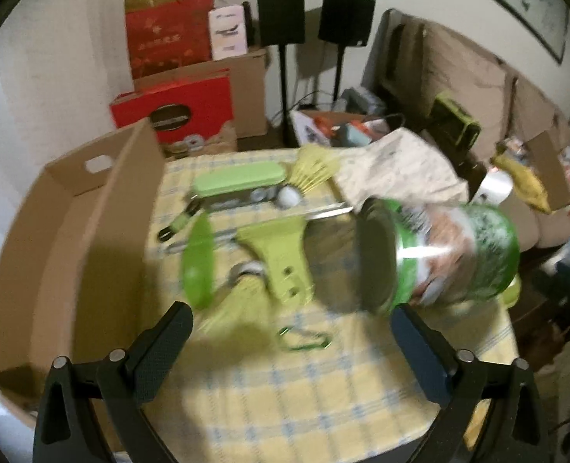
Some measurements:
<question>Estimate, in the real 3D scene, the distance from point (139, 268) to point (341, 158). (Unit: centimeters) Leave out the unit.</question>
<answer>28.7</answer>
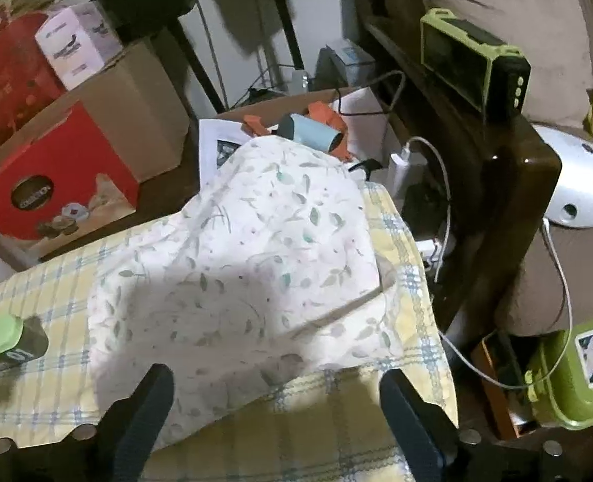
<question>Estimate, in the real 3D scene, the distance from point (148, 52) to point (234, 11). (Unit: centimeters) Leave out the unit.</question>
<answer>29.9</answer>
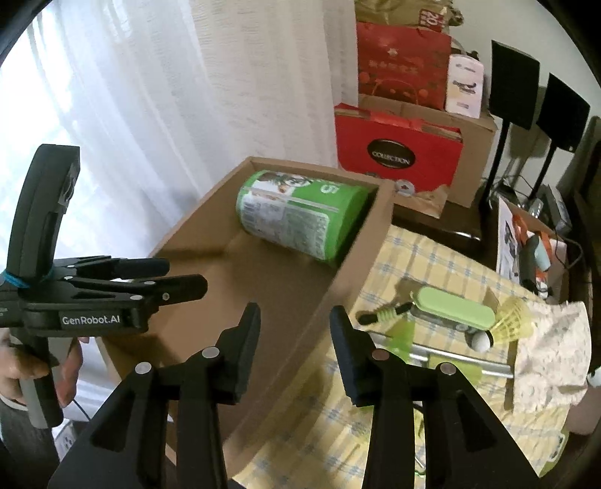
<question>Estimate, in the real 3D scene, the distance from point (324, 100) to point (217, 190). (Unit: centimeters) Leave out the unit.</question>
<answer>24.4</answer>
